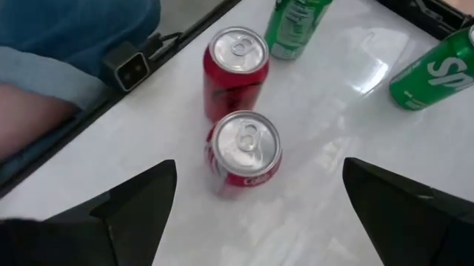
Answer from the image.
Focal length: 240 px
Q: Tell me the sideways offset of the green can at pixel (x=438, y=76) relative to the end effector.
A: About 24.0 centimeters to the right.
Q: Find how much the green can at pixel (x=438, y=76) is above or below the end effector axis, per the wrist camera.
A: Around 1.8 centimeters up, I think.
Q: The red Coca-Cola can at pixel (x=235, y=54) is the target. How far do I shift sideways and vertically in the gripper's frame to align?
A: Go 1.2 centimeters to the left and 4.6 centimeters up.
